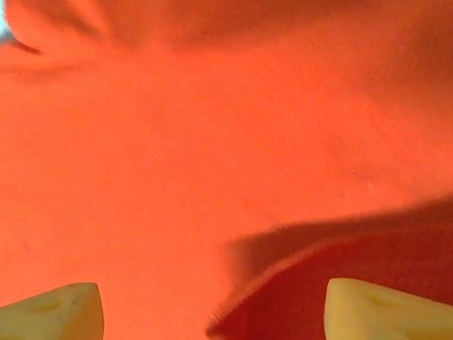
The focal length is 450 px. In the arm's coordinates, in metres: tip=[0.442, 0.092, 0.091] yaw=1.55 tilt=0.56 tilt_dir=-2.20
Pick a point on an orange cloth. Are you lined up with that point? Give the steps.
Orange cloth: at (184, 144)
Where the gripper would land: (305, 208)
Offset right in the image ≈ -0.047 m
Offset up in the image ≈ 0.020 m
Image right, in the arm's axes = (cos(yaw), sin(yaw)) = (cos(1.55), sin(1.55)) = (0.021, 1.000)
Image up, in the arm's axes = (-sin(yaw), cos(yaw)) = (-1.000, 0.021)
Move = offset right × image right + offset up × image up = -0.047 × (0.021, 1.000) + 0.020 × (-1.000, 0.021) = (-0.021, -0.047) m
Target = tip + move = (0.442, 0.092) + (-0.021, -0.047) = (0.421, 0.045) m
Length of the move = √((-0.021)² + (-0.047)²) = 0.051 m
Lined up (within 0.02 m)? 0.051 ≥ 0.02, so no
